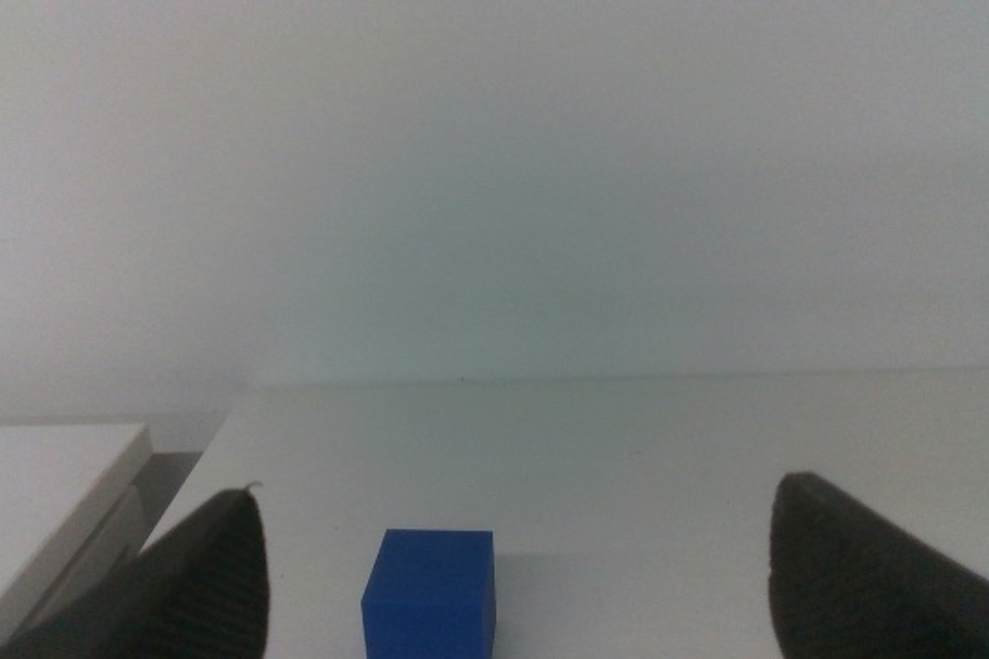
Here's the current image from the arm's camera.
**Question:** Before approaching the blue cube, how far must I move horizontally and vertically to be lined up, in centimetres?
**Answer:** 2.8 cm left, then 14.7 cm down

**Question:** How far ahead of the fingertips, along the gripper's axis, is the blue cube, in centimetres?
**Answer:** approximately 17.6 cm

